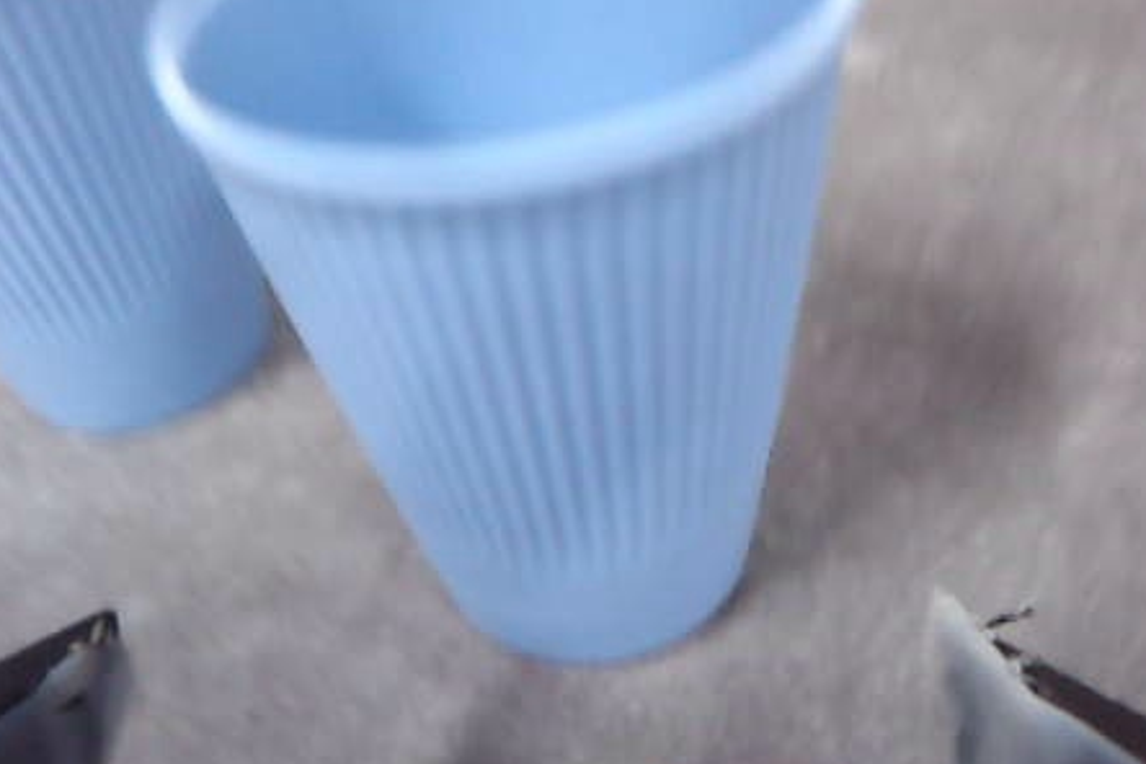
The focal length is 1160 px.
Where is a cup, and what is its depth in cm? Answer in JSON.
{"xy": [502, 89], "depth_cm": 18.0}
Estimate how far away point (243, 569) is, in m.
0.219
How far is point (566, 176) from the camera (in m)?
0.108
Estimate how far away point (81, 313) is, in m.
0.220
